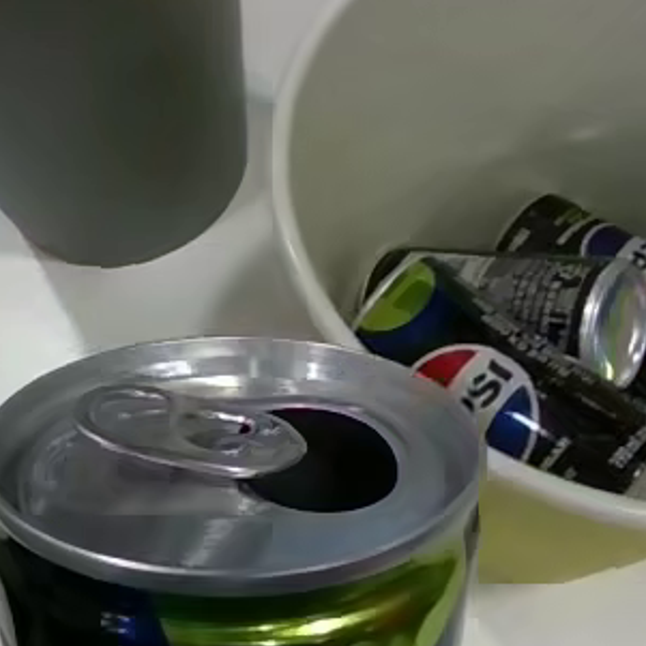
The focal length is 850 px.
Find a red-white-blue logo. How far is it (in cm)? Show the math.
Location: (501, 400)
Edges: (444, 347), (535, 436)
Span in pixels = √((535 − 444)² + (436 − 347)²) = 127 px
True span ≈ 4.0 cm
Distance = focal length × true span / span in pixels = 850 × 4.0 / 127 = 26.8 cm
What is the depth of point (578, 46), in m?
0.302
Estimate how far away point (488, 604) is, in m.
0.393
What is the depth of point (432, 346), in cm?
26.8
